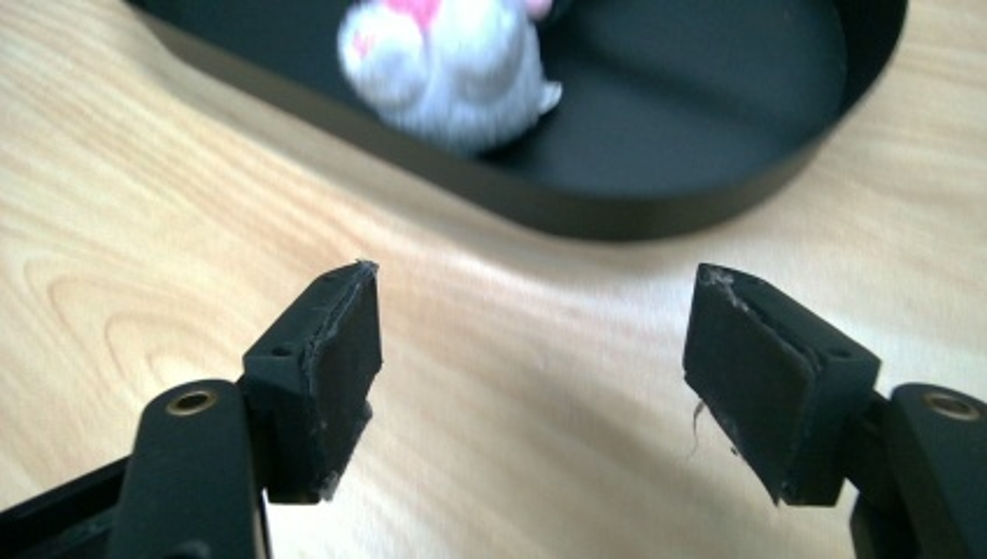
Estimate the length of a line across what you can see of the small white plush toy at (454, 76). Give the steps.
Actual size ≈ 5.6 cm
Edges: (345, 76), (543, 76)
Apparent size = 543 - 345 = 198 px
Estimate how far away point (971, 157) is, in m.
0.149
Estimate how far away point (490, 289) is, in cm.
15.2
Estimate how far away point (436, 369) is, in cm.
14.6
